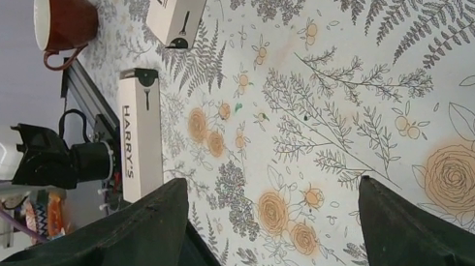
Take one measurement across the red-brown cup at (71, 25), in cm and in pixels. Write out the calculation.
Actual span ≈ 10.7 cm
Opposite edges: (34, 25), (98, 25)
Span in pixels = 98 - 34 = 64 px
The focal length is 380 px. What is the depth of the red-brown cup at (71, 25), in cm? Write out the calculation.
Depth = focal length × actual span / span in pixels = 380 × 10.7 / 64 = 63.5 cm
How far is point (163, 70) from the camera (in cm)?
48.8
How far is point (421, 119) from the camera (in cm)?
23.8
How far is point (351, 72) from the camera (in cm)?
27.5
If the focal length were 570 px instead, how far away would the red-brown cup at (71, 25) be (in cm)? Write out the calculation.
Depth = focal length × actual span / span in pixels = 570 × 10.7 / 64 = 95.3 cm
